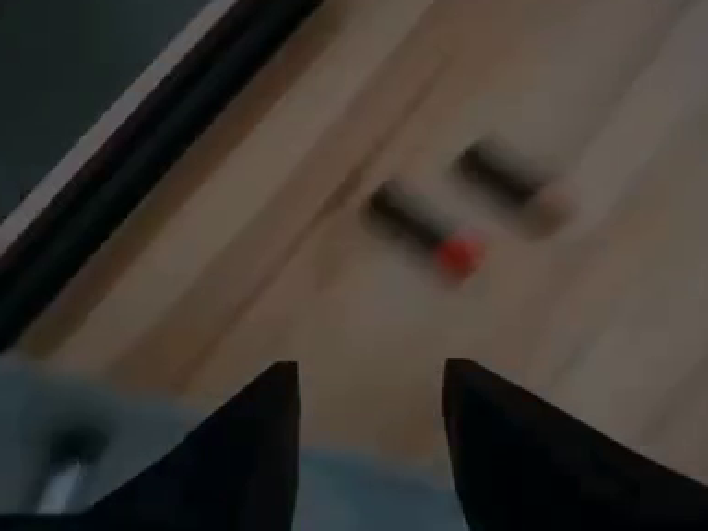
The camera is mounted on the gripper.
**Question:** From this vantage point, how far off is pixel (631, 434)?
**Answer:** About 22.9 cm.

**Question:** Checking: how far is pixel (305, 56) from pixel (625, 135)?
**Answer:** I'd say 14.1 cm.

**Question:** Find the distance between pixel (681, 148) and the camera.
**Answer:** 25.6 cm.

**Question:** Estimate the camera's range to pixel (375, 456).
**Answer:** That's 22.6 cm.

**Question:** Okay, pixel (10, 463) versus pixel (98, 238): which one's closer to the camera?
**Answer:** Pixel (10, 463).

